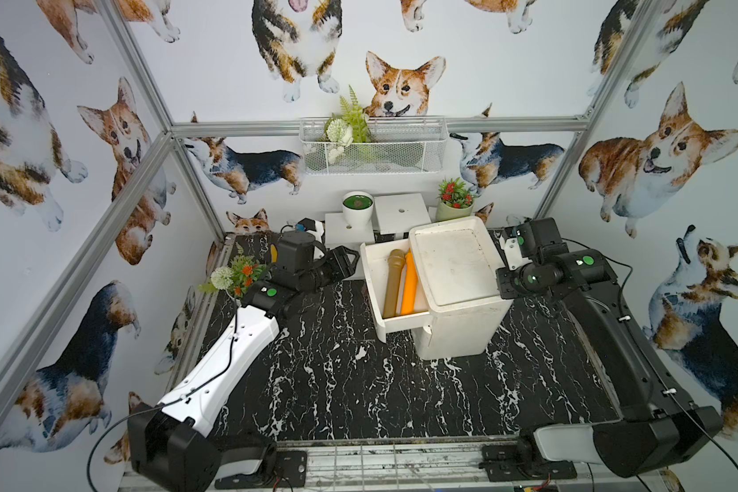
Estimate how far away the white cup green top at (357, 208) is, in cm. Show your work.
Real size ≈ 12.0 cm
Opposite edges: (357, 190), (357, 227)
Size in the image = 227 − 190 = 37 px
Focal length ≈ 330 px
Distance from the camera = focal length × real size / size in the image = 330 × 12.0 / 37 = 107.0 cm
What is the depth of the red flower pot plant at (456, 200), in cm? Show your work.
Real size ≈ 10.8 cm
Opposite edges: (437, 200), (475, 200)
Size in the image = 475 − 437 = 38 px
Distance from the camera = focal length × real size / size in the image = 330 × 10.8 / 38 = 93.8 cm
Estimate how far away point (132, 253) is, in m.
0.787
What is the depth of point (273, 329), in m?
0.520
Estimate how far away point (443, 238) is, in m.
0.895
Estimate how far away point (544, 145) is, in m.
1.033
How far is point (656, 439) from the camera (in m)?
0.379
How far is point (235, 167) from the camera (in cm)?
105.6
